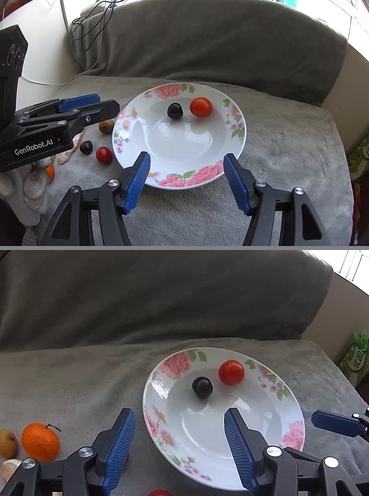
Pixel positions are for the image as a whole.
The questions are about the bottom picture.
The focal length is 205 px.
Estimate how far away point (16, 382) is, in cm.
18.7
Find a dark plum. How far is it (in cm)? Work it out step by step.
Position in the image: (202, 387)
Endpoints: (197, 377), (208, 397)
Span in the image = √((208 - 197)² + (397 - 377)²) = 23 px
Actual span ≈ 2.5 cm
Depth = focal length · actual span / span in the image = 205 · 2.5 / 23 = 22.3 cm
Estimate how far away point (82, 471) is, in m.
0.06
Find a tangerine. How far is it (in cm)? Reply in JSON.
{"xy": [40, 442], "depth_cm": 12.8}
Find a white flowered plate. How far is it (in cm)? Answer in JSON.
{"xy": [290, 431], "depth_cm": 19.0}
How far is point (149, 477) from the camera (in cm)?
15.6
